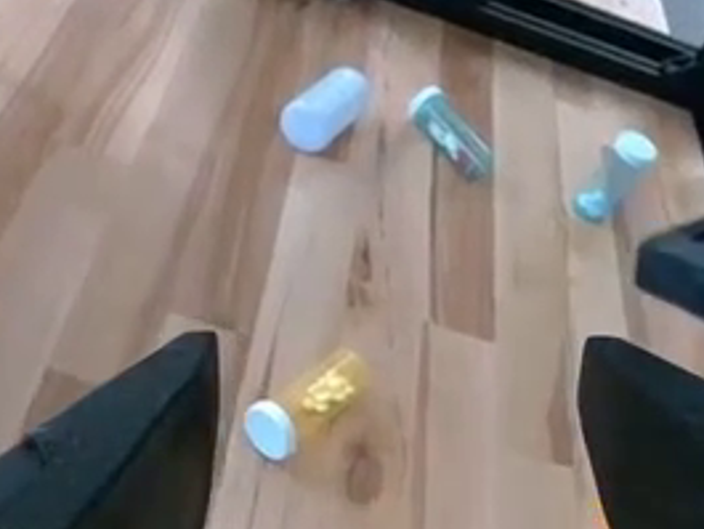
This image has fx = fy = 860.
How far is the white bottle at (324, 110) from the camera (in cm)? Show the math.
True size ≈ 6.4 cm
Endpoints: (288, 142), (362, 77)
Size in the image = √((362 - 288)² + (142 - 77)²) = 98 px
Distance = focal length × true size / size in the image = 860 × 6.4 / 98 = 56.2 cm
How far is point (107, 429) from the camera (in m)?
0.076
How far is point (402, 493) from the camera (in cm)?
39.6
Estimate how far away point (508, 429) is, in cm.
43.9
